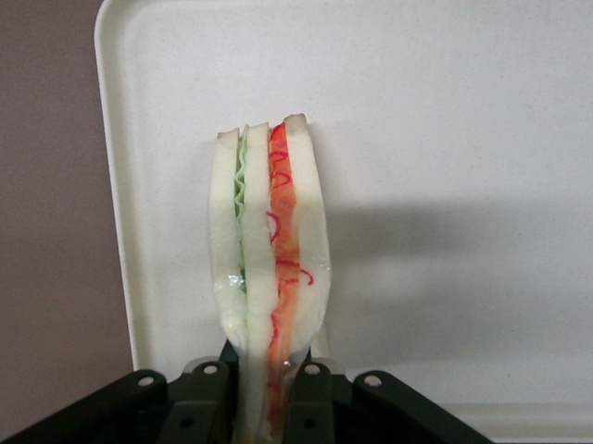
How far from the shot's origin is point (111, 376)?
23.2cm

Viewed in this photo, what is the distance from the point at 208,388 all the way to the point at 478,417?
0.20 meters

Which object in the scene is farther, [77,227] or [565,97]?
[77,227]

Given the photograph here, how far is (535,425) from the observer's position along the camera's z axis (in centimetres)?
22.8

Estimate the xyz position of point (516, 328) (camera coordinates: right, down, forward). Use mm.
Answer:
(132, 62, 217)

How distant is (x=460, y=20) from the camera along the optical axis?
18.7 cm

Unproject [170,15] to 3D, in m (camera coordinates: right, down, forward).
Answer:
(-0.069, -0.113, 0.190)

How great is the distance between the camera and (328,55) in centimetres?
19.2

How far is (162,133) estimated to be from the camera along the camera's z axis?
0.661ft

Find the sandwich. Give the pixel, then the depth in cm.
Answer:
(269, 250), 12.7 cm

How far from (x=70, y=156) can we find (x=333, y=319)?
182mm

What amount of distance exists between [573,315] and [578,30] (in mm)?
160

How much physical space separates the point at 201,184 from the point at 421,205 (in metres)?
0.13

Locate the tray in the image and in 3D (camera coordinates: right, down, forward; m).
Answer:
(445,139), at (0.081, -0.049, 0.198)

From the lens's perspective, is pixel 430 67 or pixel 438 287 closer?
pixel 430 67

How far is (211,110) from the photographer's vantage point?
19.9 cm

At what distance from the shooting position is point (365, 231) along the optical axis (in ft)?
0.68

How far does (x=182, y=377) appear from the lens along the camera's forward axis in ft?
0.39
